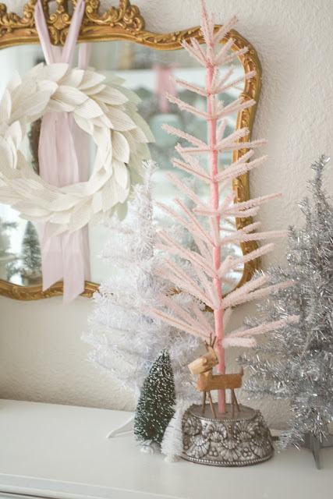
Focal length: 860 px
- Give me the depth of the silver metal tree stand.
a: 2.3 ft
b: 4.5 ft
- b
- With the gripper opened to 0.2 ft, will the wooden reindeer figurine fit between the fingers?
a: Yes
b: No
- b
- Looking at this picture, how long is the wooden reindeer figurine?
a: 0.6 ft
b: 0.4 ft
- b
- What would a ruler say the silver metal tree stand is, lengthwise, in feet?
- 0.5 ft.
